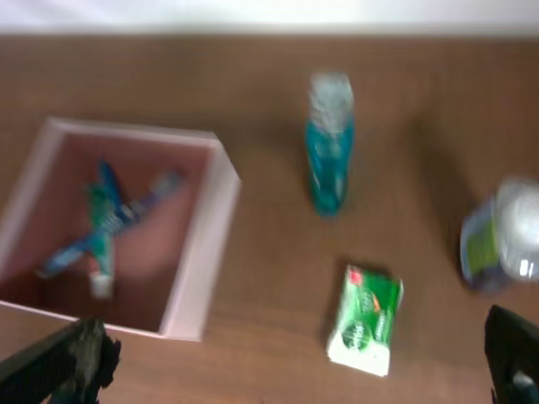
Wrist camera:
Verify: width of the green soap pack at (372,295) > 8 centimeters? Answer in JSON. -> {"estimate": false}
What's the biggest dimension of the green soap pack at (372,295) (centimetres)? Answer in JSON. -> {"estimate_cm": 8.8}
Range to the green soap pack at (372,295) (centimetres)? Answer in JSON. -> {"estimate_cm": 34.7}
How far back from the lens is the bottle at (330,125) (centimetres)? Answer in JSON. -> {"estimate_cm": 28.1}
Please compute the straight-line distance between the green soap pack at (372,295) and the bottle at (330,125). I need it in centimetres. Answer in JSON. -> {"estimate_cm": 17.0}
